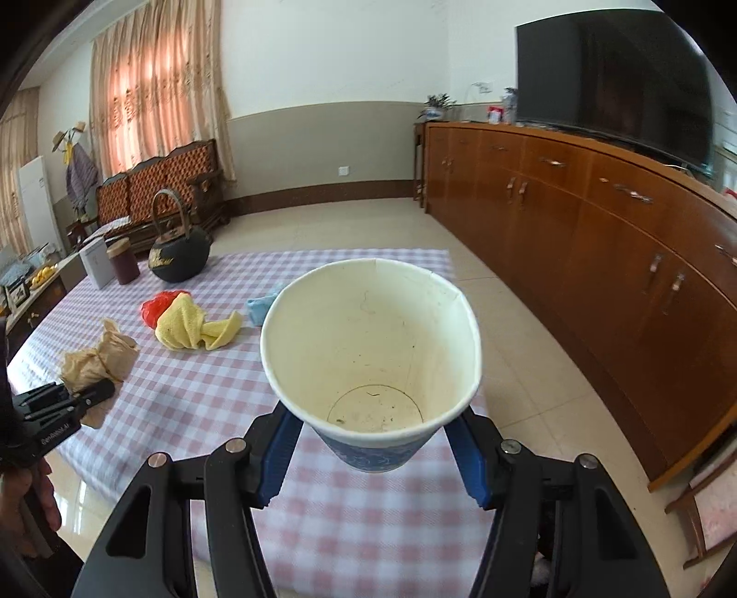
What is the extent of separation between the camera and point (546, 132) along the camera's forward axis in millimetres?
739

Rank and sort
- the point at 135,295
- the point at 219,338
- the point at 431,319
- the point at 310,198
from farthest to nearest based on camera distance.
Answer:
1. the point at 310,198
2. the point at 135,295
3. the point at 219,338
4. the point at 431,319

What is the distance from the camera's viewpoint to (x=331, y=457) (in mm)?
215

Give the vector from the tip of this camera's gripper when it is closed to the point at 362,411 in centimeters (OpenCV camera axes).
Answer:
(-0.5, 1.1, 0.8)

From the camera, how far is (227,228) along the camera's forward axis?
218.0cm

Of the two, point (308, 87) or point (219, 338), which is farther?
point (308, 87)

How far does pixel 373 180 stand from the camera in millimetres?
2461

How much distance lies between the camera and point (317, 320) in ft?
0.363

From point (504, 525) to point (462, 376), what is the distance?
50mm

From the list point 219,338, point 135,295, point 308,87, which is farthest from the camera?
point 308,87

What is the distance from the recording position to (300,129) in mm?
2060

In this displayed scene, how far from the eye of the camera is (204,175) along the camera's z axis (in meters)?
1.781

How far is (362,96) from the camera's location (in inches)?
76.69

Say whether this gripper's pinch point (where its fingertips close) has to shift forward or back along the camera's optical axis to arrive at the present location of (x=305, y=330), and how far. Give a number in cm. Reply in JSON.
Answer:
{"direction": "back", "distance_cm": 2.2}

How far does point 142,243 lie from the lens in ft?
5.489

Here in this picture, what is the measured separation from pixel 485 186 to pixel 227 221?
2181 mm

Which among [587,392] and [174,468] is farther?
[587,392]

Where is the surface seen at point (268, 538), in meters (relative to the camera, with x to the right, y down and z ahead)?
(-0.077, 0.166, 0.153)

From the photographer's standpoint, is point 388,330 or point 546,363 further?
point 546,363

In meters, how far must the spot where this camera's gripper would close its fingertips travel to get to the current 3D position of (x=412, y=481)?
0.118

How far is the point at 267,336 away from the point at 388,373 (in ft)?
0.228

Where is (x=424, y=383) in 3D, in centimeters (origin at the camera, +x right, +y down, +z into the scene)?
(2.4, 3.0, 12.4)

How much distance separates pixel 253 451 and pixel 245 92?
2.853 meters

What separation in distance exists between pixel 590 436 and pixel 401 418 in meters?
0.869

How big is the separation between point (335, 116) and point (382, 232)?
1281mm

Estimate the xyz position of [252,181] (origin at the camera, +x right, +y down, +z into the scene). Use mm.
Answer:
(-1120, -1287, 2281)

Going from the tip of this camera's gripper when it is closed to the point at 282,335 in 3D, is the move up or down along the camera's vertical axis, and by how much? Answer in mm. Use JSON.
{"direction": "up", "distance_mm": 30}
